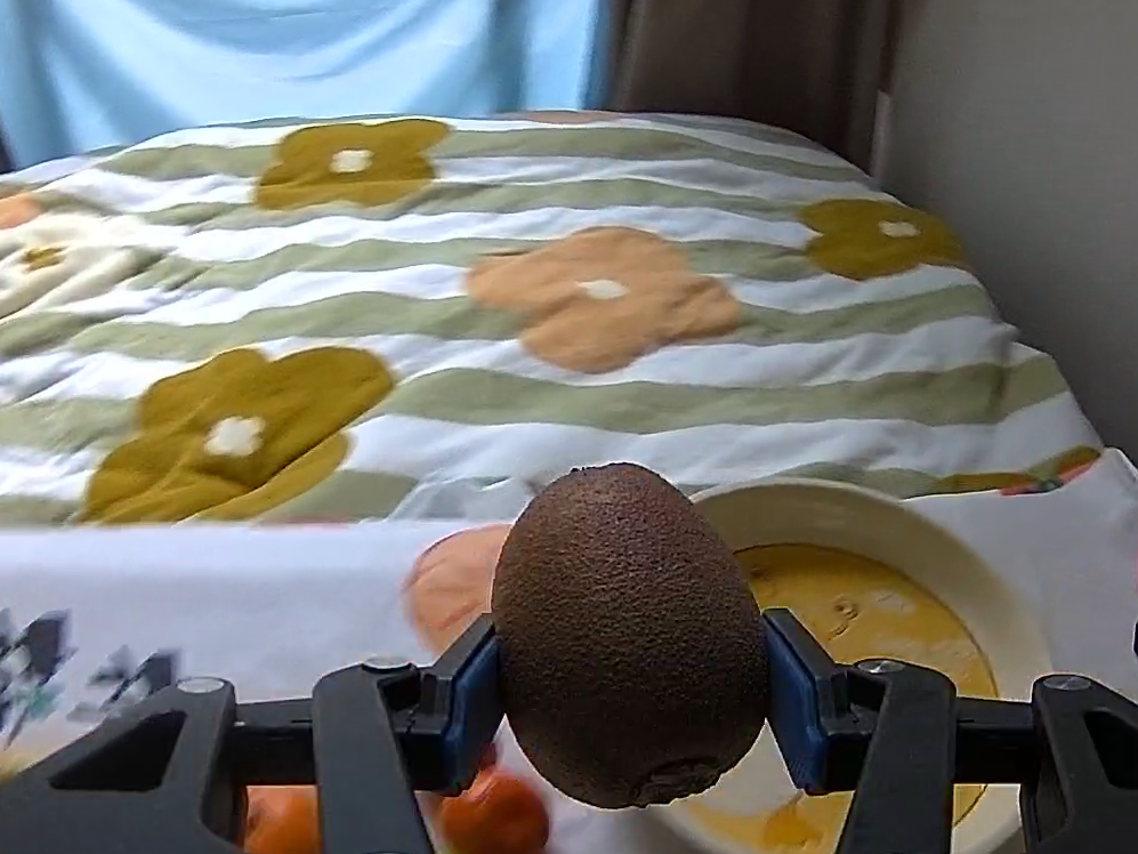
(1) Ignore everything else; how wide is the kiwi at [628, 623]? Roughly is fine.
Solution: approx. 4cm
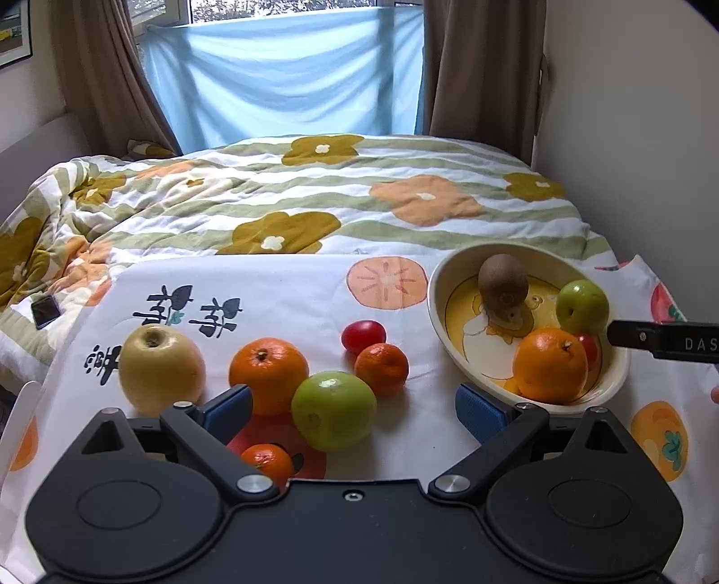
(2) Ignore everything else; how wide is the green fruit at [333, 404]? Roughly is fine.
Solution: approx. 5cm
